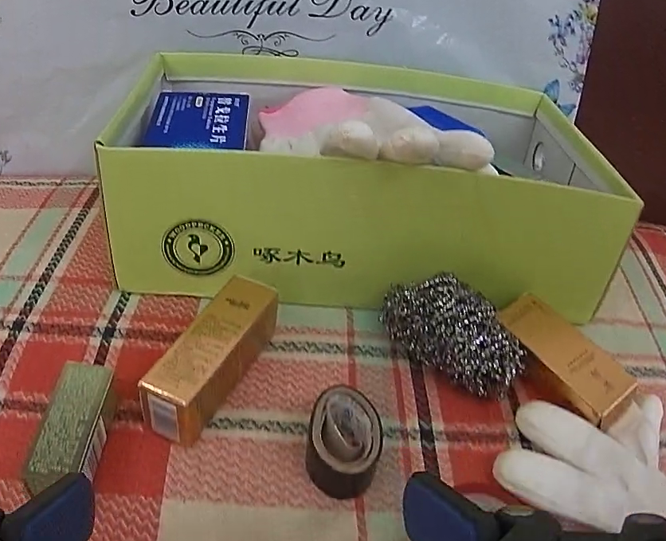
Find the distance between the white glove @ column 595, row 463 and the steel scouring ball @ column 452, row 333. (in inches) It's about 3.6 inches.
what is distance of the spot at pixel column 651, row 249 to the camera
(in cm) The camera is 42.4 centimeters from the spot at pixel column 651, row 249.
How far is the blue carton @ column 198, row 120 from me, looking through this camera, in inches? About 12.9 inches from the camera.
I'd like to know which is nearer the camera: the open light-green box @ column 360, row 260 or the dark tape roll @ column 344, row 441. That would be the dark tape roll.
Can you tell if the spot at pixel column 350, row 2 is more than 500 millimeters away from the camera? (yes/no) no
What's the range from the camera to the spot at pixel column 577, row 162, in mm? Roughly 353 millimeters from the viewpoint.
